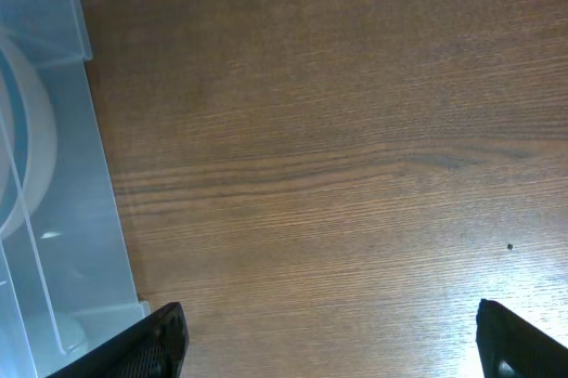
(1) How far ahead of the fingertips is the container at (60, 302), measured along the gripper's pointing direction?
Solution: 163 millimetres.
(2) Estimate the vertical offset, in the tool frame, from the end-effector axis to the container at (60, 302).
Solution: 141 millimetres down.
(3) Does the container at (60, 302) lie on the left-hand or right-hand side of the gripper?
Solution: Left.
